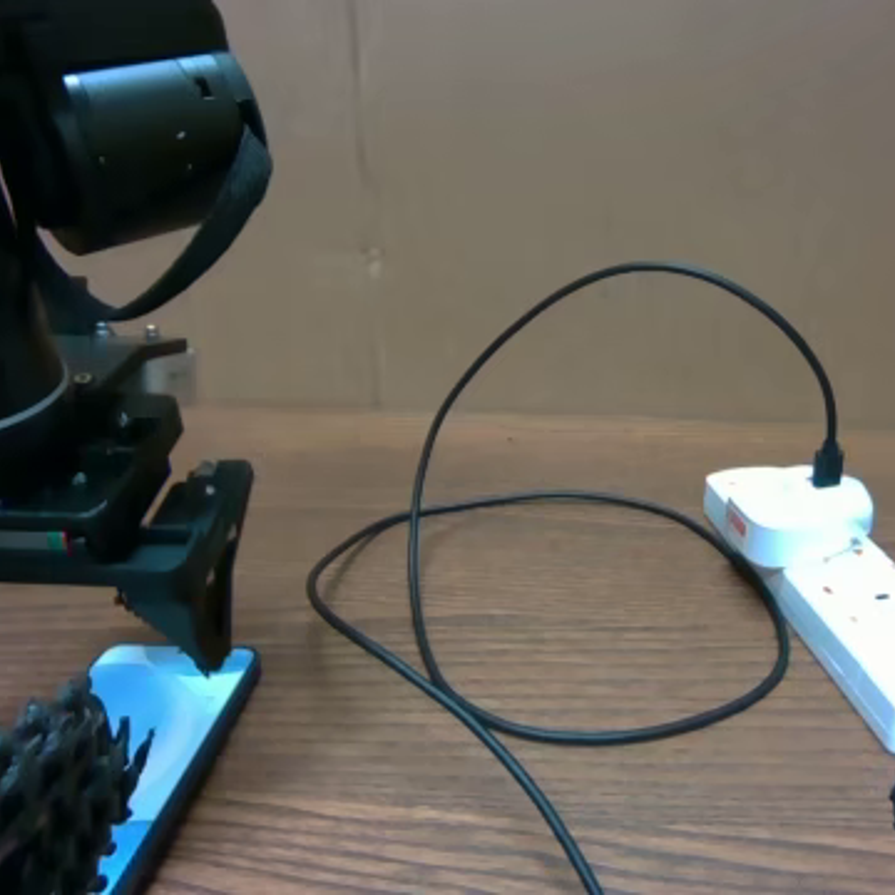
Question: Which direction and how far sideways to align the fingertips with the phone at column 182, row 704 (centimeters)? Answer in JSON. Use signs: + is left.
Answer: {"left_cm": 14.6}

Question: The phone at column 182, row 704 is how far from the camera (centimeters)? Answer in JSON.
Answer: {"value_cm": 32.7}

